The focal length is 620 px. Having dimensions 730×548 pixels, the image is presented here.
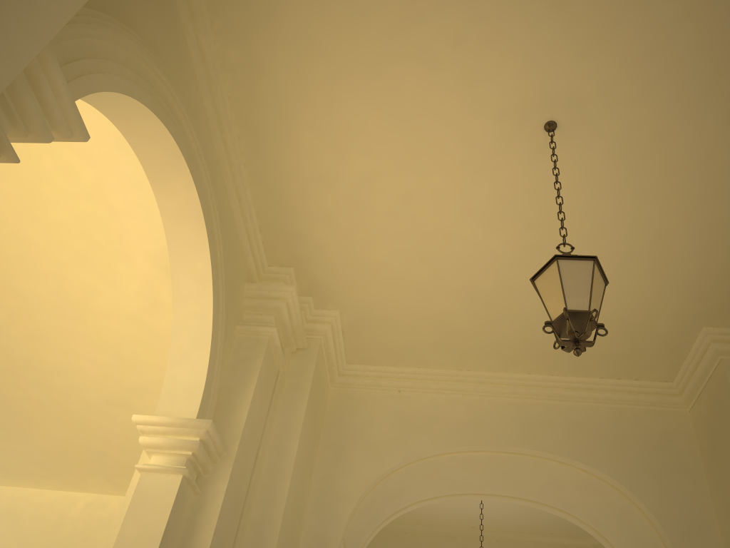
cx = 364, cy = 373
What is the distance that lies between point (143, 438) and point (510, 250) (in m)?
3.96

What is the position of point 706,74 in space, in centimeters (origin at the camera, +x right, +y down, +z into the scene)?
(264, -231, 482)

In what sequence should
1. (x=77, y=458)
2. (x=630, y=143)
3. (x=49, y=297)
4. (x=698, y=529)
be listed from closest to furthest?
(x=630, y=143)
(x=698, y=529)
(x=49, y=297)
(x=77, y=458)

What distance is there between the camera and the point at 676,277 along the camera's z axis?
21.0 ft

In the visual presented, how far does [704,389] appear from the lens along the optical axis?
23.7 feet

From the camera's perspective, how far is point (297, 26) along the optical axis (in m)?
4.90

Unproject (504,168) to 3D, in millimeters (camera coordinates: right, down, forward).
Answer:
(1262, -1854, 5653)

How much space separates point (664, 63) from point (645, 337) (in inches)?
125

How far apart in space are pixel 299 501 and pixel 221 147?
362 cm

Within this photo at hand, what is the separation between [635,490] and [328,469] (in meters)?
3.50

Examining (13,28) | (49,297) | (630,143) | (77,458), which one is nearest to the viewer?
(13,28)

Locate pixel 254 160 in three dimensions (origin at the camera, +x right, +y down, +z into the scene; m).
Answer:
(-1.04, -2.01, 5.90)

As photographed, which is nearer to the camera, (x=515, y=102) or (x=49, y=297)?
(x=515, y=102)

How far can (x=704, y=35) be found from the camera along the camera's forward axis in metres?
4.60

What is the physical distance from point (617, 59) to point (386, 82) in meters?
1.80

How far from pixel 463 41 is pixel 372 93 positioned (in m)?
0.84

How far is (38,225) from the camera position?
7.00 meters

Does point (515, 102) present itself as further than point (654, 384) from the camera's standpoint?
No

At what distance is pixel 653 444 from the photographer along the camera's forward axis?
24.2 feet

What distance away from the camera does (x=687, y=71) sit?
4815 millimetres

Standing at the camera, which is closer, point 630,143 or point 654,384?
point 630,143

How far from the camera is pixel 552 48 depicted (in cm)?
480

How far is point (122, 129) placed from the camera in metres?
4.47
